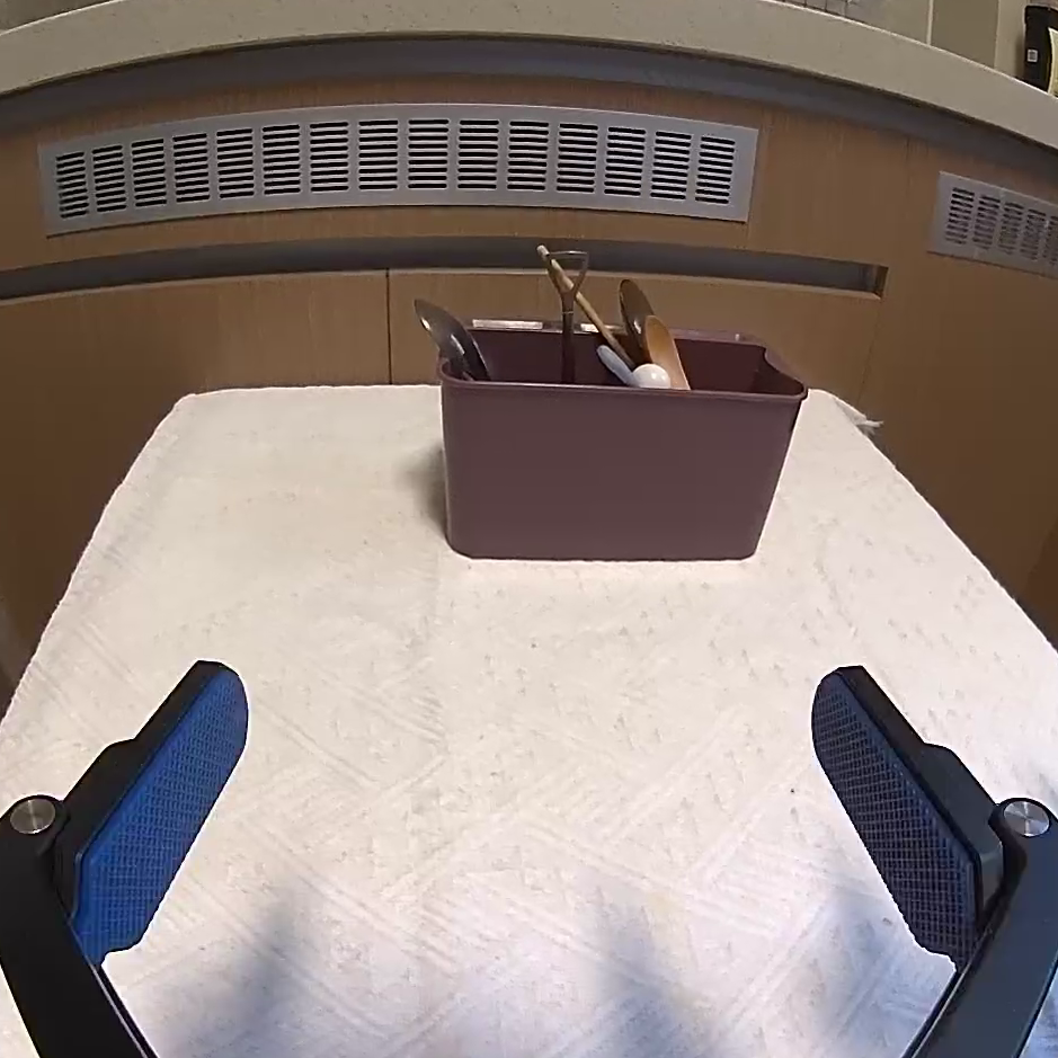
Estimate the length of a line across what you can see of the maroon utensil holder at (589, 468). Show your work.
Actual size ≈ 17.7 cm
Edge pixels: (445, 439), (786, 453)
Apparent size = √((786 − 445)² + (453 − 439)²) = 341 px
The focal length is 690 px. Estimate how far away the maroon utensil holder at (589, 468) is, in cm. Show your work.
Depth = focal length × actual size / apparent size = 690 × 17.7 / 341 = 35.8 cm
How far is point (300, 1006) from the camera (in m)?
0.164
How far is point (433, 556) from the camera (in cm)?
37.4
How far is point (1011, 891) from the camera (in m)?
0.052
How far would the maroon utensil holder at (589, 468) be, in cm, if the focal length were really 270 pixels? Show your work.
Depth = focal length × actual size / apparent size = 270 × 17.7 / 341 = 14.0 cm
